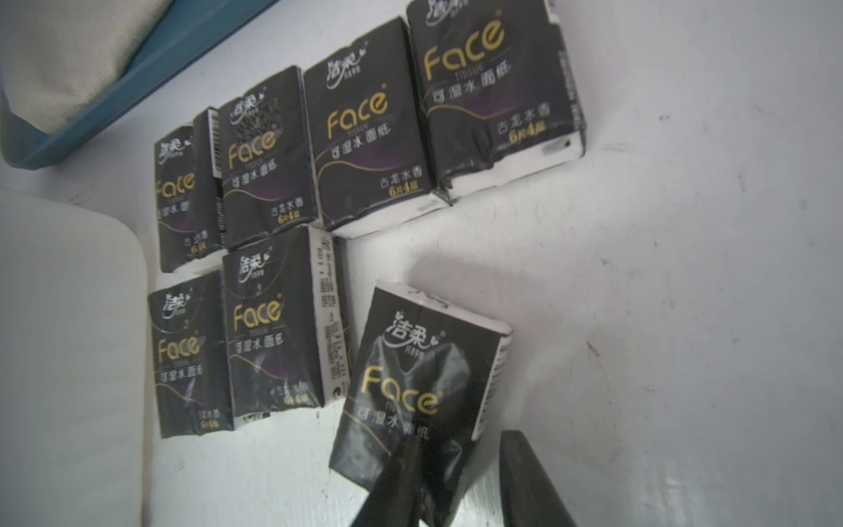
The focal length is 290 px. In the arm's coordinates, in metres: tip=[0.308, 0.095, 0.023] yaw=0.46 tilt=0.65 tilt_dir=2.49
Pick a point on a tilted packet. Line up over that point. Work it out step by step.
Tilted packet: pixel (424, 365)
Going straight down, the gripper lands at: (441, 442)
Gap right in the image ~ -0.001 m
Gap up in the image ~ 0.025 m
Image right, in the arm's axes = (cos(yaw), sin(yaw)) = (cos(0.46), sin(0.46)) = (0.896, 0.444)
Image up, in the arm's axes = (-sin(yaw), cos(yaw)) = (-0.444, 0.896)
Move = gap right * image right + gap up * image up = -0.001 * (0.896, 0.444) + 0.025 * (-0.444, 0.896) = (-0.012, 0.022) m
Target = tip + move = (0.308, 0.095) + (-0.012, 0.022) = (0.296, 0.117) m
Distance to move = sqrt((-0.012)**2 + 0.022**2) = 0.025 m
Already lined up (within 0.02 m)? 0.025 >= 0.02, so no
